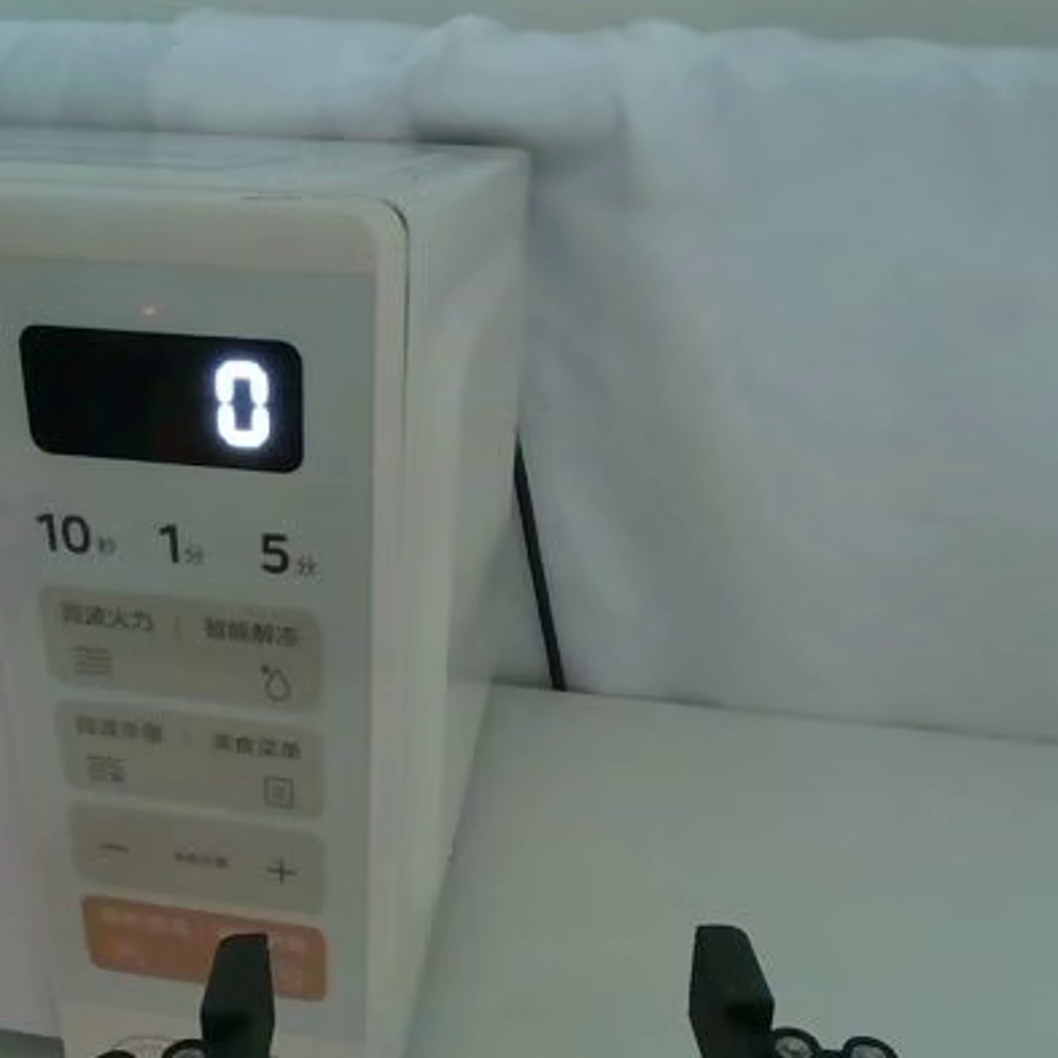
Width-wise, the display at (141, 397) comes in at 2cm.
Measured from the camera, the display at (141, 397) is 19cm away.
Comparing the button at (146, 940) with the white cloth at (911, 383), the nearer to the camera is the button.
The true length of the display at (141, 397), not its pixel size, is 5cm.
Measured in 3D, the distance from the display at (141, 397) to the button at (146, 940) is 13cm.
